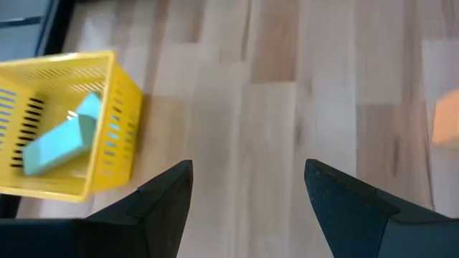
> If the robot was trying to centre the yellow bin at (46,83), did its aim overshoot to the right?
Yes.
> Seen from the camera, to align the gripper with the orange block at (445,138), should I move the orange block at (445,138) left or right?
Left.
